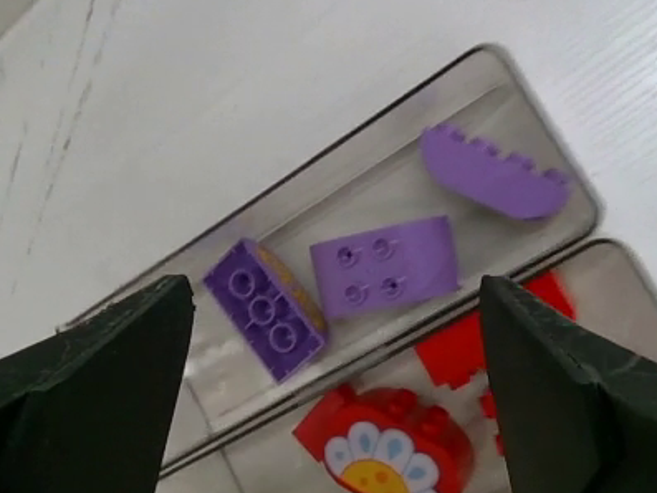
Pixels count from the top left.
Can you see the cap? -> nope
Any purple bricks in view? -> yep
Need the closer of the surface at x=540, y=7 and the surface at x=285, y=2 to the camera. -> the surface at x=540, y=7
